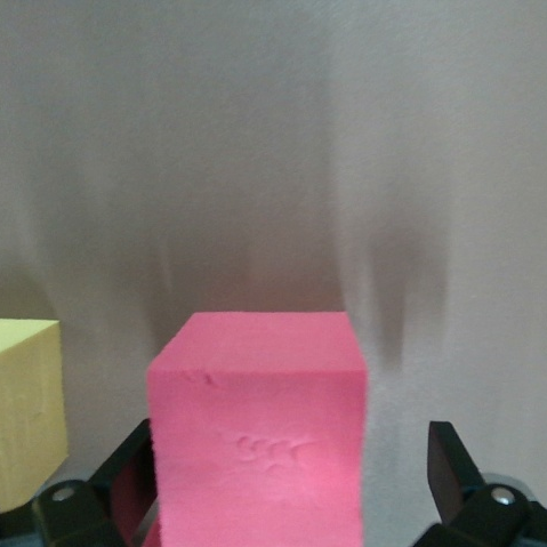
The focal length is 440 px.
> Needed: the hand-frame displacement taking the fingertips to the yellow cube.
Left by 3.7 inches, up by 1.1 inches, back by 0.8 inches
